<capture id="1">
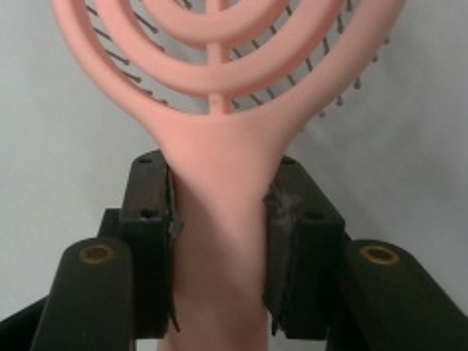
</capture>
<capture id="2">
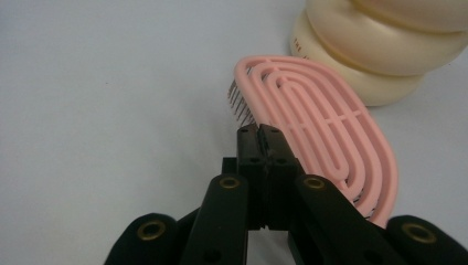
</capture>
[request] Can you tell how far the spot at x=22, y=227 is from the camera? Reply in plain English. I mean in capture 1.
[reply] The depth is 14.5 cm.
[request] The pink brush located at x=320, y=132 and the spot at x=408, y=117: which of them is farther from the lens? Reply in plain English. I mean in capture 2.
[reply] The spot at x=408, y=117 is the more distant one.
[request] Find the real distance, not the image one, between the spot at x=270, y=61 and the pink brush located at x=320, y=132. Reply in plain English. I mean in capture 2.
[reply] Straight line: 6.3 cm.
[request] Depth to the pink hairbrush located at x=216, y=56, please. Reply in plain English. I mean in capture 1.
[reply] It's 7.1 cm away.
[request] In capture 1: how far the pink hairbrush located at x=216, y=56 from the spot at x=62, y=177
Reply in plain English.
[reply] Looks like 9.9 cm.
